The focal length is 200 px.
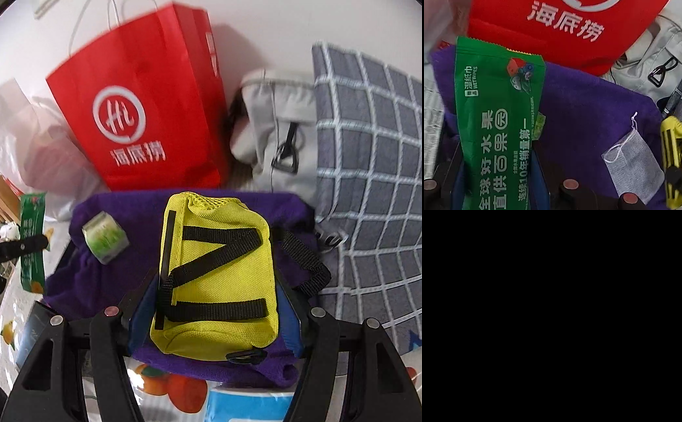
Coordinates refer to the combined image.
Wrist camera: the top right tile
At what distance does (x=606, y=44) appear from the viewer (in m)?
0.266

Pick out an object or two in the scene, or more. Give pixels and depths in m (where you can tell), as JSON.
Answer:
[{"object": "purple towel", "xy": [585, 102], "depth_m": 0.298}, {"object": "grey mesh sachet", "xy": [634, 169]}]

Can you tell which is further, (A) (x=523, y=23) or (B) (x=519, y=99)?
(A) (x=523, y=23)

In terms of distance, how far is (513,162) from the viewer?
0.102m

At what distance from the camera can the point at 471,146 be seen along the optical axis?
8.8cm

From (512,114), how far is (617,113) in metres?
0.256

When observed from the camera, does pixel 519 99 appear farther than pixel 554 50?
No

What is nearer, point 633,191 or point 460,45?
point 460,45

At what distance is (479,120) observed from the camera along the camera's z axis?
0.089m

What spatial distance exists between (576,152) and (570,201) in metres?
0.185

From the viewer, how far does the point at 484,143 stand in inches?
3.60

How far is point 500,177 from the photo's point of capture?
0.098 m

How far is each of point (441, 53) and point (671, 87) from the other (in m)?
0.378

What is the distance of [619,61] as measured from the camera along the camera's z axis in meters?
0.364

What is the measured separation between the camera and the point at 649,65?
32.7cm

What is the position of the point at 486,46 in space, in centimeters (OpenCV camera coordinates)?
(-3.0, -2.7, 8.9)

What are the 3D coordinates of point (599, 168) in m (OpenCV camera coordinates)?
(0.065, 0.084, 0.262)

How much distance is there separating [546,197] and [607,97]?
25.6 centimetres
